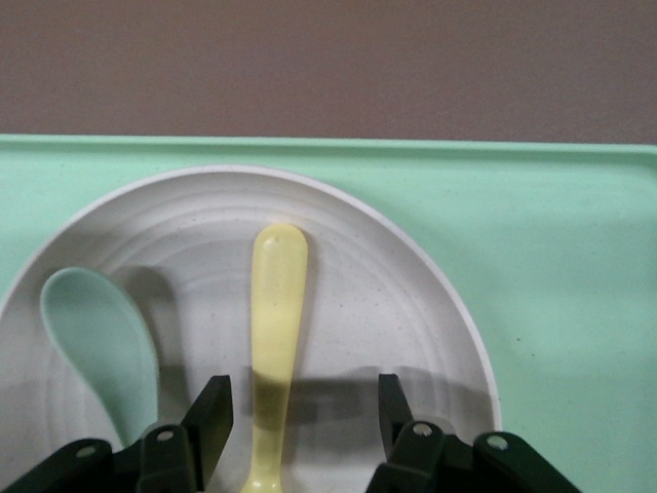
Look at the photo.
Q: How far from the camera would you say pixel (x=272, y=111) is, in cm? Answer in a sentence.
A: Measured from the camera, pixel (x=272, y=111) is 17 cm away.
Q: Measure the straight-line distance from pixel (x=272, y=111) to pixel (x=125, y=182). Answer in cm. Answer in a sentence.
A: The estimated distance from pixel (x=125, y=182) to pixel (x=272, y=111) is 7 cm.
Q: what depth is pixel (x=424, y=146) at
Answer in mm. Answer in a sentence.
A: Pixel (x=424, y=146) is at a depth of 160 mm.
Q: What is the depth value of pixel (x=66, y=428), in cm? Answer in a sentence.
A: Measured from the camera, pixel (x=66, y=428) is 16 cm away.
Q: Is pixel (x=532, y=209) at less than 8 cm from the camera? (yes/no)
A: no
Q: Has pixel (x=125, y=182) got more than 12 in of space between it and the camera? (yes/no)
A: no
